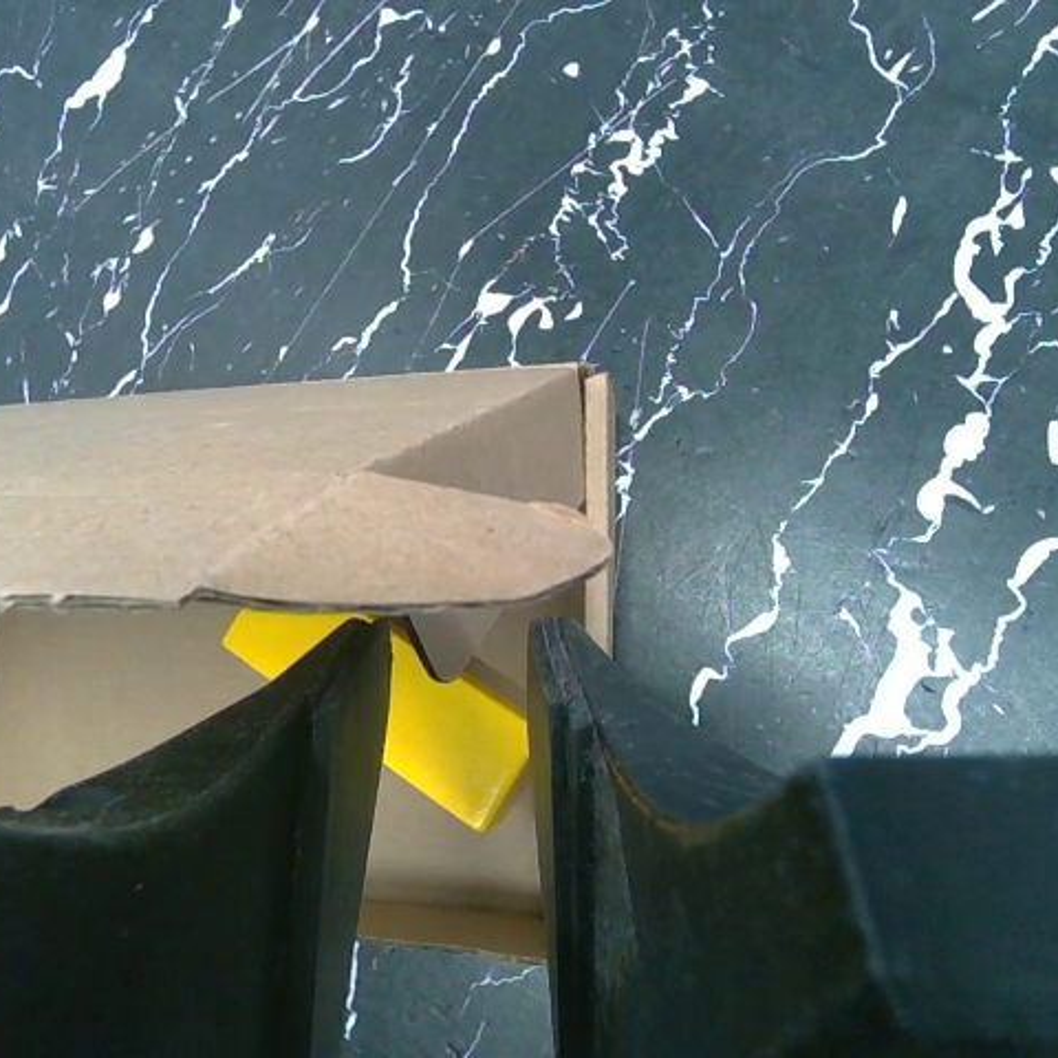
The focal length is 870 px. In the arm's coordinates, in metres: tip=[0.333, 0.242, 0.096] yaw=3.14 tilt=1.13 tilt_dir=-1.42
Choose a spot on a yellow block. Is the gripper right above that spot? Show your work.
Yellow block: pixel (457, 739)
Spot straight below the gripper: (554, 666)
Offset right in the picture ≈ -0.021 m
Offset up in the picture ≈ -0.018 m
Picture right, in the arm's axes = (cos(yaw), sin(yaw)) = (cos(3.14), sin(3.14)) = (-1.000, 0.002)
Picture up, in the arm's axes = (-sin(yaw), cos(yaw)) = (-0.002, -1.000)
Move = offset right × picture right + offset up × picture up = -0.021 × (-1.000, 0.002) + (-0.018) × (-0.002, -1.000) = (0.021, 0.018) m
Target = tip + move = (0.333, 0.242) + (0.021, 0.018) = (0.354, 0.260) m
Length of the move = √(0.021² + 0.018²) = 0.028 m
Lined up (within 0.02 m)? 0.028 ≥ 0.02, so no
